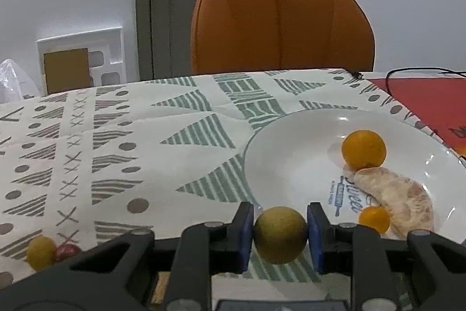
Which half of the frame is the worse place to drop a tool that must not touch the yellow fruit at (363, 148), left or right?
Right
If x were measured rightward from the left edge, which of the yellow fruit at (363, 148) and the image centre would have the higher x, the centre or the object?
The object
